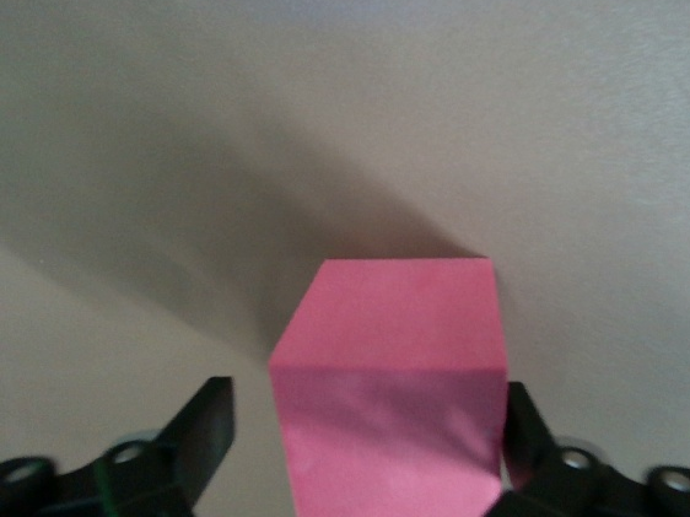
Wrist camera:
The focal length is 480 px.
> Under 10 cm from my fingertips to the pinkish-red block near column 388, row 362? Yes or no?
yes
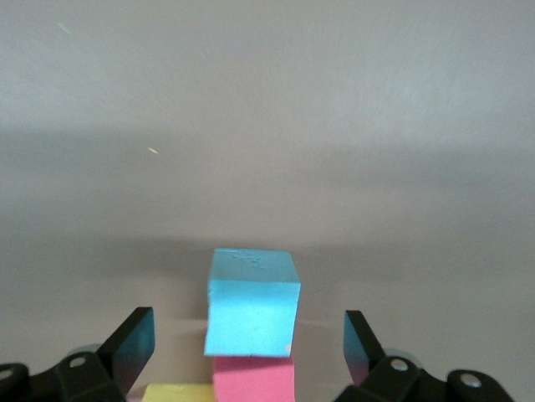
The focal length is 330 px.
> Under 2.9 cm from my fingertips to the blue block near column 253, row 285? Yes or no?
no
